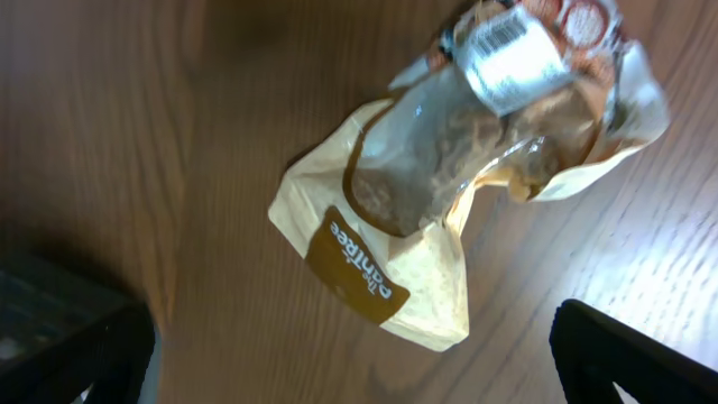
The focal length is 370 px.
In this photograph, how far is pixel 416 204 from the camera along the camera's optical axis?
0.611 ft

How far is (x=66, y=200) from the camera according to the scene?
333 millimetres

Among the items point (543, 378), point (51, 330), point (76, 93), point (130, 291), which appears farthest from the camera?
point (130, 291)

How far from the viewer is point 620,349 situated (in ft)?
0.219

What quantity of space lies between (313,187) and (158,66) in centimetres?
15.6

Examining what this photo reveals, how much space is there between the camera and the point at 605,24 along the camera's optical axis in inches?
6.53

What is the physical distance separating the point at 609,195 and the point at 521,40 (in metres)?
0.098

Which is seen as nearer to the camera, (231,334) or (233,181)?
(233,181)

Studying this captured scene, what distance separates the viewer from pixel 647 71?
0.177m

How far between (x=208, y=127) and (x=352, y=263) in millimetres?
148

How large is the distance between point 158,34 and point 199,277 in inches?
7.45

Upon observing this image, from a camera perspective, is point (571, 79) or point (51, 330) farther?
point (51, 330)

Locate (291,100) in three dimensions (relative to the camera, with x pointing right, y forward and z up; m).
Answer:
(-0.043, 0.240, 0.066)

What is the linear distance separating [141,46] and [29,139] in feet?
0.535

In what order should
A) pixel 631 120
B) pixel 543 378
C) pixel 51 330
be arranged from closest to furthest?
1. pixel 631 120
2. pixel 543 378
3. pixel 51 330

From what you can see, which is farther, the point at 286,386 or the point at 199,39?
the point at 286,386

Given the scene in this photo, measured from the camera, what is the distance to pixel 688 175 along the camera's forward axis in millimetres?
181

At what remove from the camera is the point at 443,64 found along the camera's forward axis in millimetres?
191

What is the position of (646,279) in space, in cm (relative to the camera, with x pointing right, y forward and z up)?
(16.0, 19.8, -4.4)

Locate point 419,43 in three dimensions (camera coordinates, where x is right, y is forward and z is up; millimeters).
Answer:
(36, 207, 90)

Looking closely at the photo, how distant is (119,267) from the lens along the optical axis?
0.331 meters

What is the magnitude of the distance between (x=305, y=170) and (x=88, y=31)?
212 millimetres

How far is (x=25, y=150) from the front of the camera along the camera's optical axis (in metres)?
0.335
